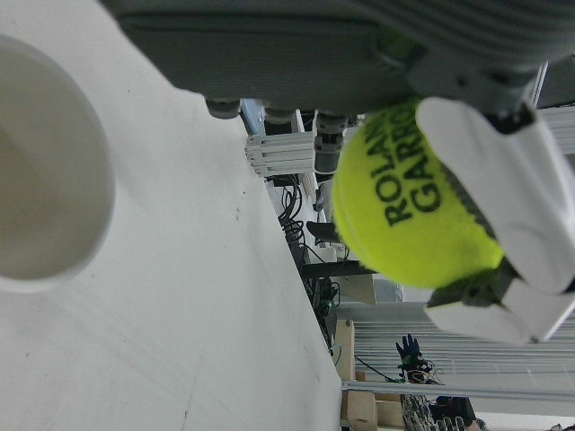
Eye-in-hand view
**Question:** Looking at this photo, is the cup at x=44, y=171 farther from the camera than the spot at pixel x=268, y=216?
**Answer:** No.

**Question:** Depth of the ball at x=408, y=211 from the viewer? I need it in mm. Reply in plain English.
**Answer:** Measured from the camera, the ball at x=408, y=211 is 124mm away.

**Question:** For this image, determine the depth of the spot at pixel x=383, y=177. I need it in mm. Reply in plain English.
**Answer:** The spot at pixel x=383, y=177 has a depth from the camera of 126mm.

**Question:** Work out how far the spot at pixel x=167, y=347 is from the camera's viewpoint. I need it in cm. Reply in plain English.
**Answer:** From the lens, the spot at pixel x=167, y=347 is about 41.4cm away.

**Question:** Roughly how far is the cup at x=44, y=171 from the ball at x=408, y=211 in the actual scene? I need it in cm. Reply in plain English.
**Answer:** The ball at x=408, y=211 lies at a distance from the cup at x=44, y=171 of about 21.0cm.

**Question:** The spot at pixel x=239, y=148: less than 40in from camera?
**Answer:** Yes.

